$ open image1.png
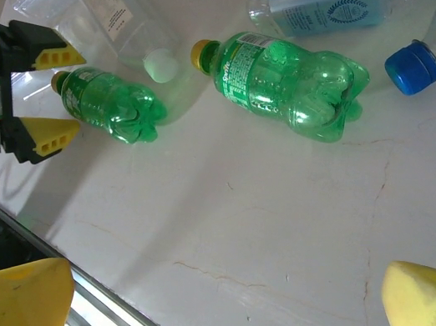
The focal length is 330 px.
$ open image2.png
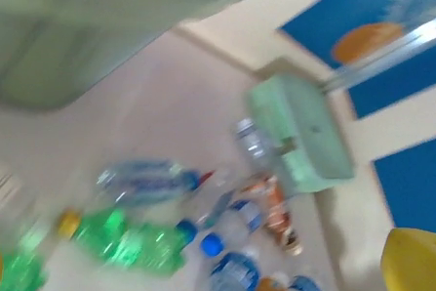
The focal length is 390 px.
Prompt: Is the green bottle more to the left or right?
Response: left

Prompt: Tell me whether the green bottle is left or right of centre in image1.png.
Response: right

